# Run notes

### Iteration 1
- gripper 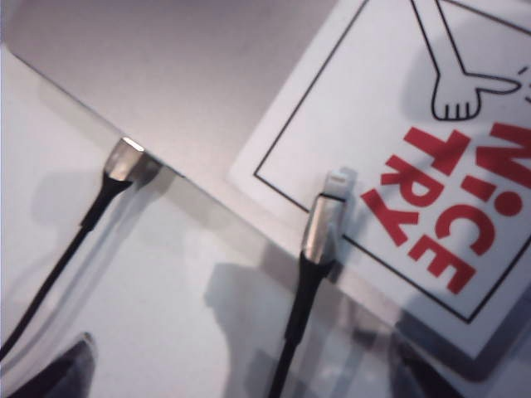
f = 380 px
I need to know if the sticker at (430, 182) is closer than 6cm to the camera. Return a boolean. false

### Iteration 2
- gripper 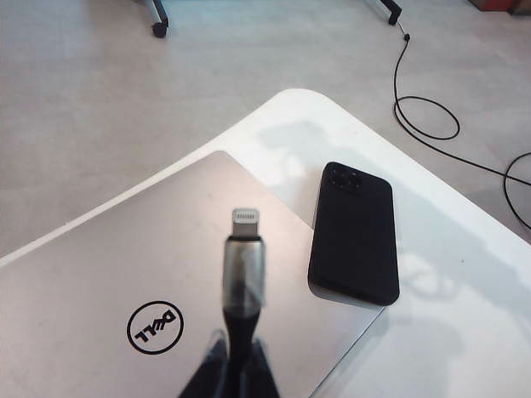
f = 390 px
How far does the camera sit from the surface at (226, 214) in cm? 36.2
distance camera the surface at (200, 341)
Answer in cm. 28.9
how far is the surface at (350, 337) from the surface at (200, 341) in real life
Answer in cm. 11.9

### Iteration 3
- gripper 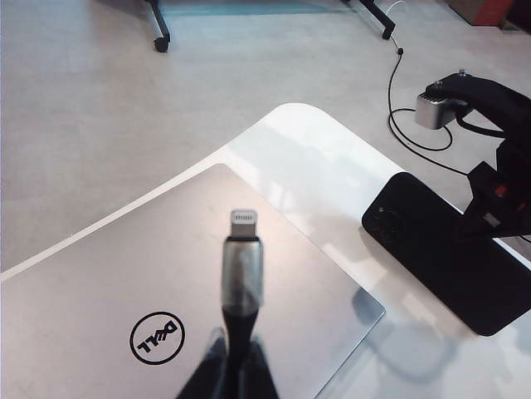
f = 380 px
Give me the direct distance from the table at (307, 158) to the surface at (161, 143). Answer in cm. 101.6
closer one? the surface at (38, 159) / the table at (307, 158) table at (307, 158)
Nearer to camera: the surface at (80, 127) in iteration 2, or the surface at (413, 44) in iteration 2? surface at (80, 127) in iteration 2

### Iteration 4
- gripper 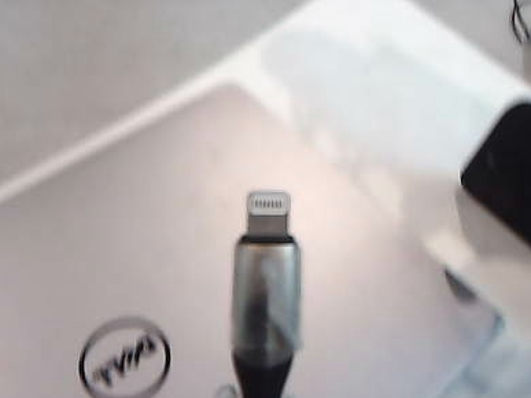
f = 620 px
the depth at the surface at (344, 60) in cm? 46.0

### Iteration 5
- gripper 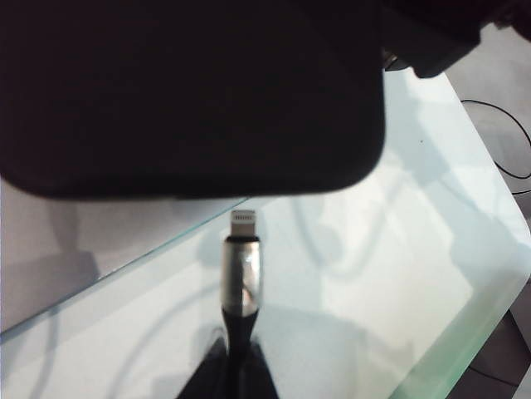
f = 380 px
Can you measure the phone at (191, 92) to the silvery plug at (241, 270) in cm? 4.5
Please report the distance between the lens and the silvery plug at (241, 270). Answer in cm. 9.3
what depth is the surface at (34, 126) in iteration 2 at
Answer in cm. 130.2
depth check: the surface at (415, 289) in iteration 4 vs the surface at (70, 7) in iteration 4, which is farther surface at (70, 7) in iteration 4

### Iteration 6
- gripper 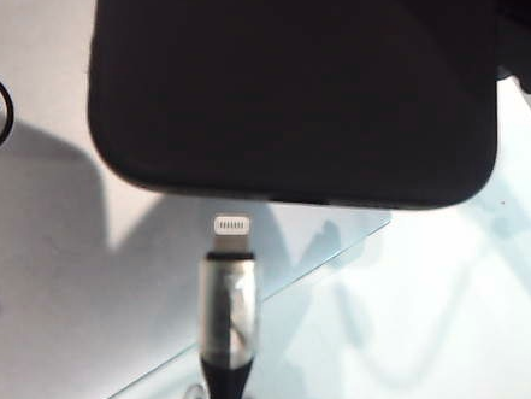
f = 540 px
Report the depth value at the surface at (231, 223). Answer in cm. 10.0
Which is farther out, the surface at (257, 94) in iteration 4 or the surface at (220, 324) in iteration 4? surface at (257, 94) in iteration 4
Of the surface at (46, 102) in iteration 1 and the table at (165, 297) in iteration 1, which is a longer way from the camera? surface at (46, 102) in iteration 1
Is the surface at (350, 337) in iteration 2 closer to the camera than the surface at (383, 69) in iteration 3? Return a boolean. true
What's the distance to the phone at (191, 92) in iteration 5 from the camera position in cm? 6.9
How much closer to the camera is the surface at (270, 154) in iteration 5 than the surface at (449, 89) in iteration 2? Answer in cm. 175.9
